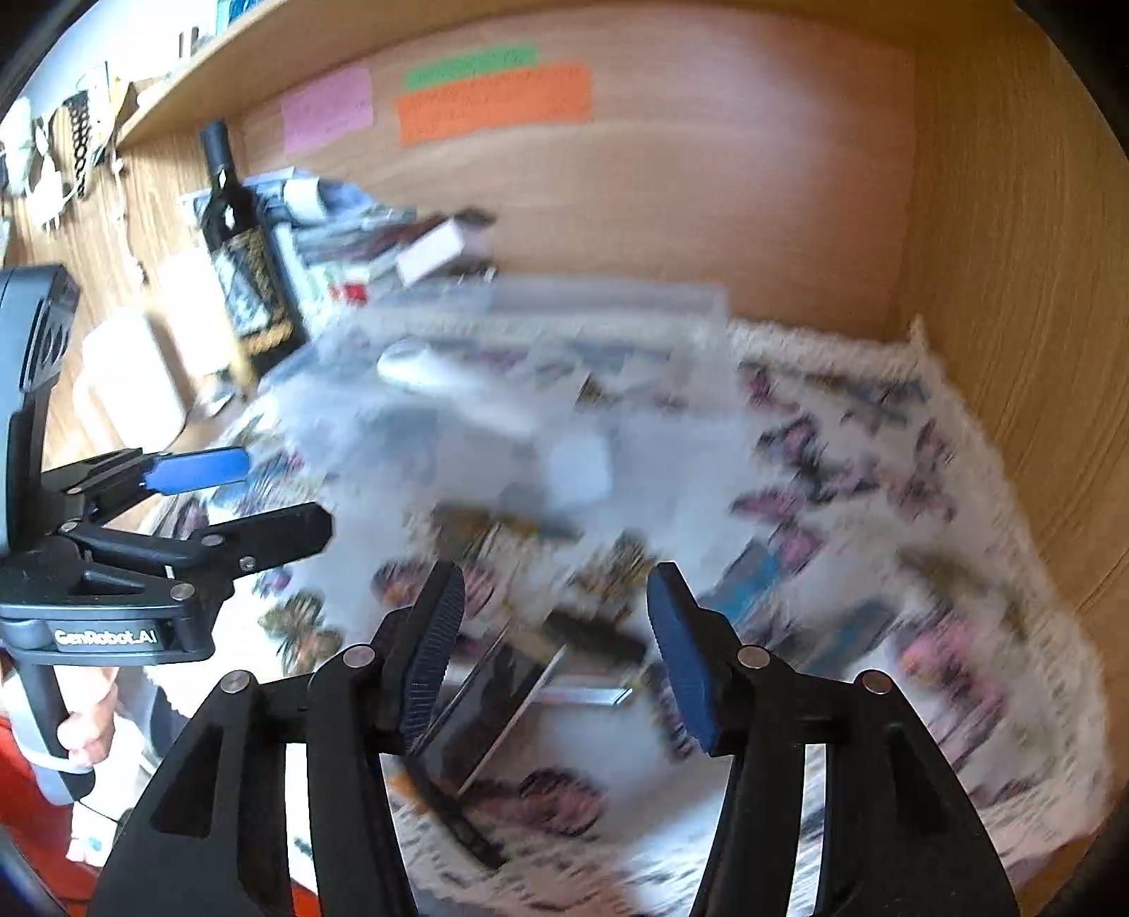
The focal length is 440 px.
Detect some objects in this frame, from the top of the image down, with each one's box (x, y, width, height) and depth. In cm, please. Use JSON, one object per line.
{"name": "orange sticky note", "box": [397, 63, 195, 83], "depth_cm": 29.2}
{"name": "dark wine bottle", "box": [200, 121, 108, 266], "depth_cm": 32.8}
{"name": "white small box", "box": [397, 219, 93, 68], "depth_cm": 35.5}
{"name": "white plastic handle", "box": [377, 339, 192, 100], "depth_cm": 28.2}

